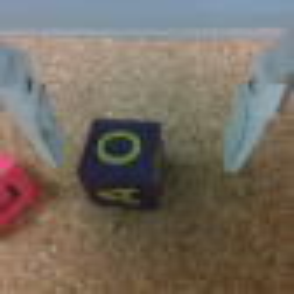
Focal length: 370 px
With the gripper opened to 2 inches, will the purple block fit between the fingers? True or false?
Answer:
True
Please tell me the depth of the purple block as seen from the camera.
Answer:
About 6.7 inches from the camera.
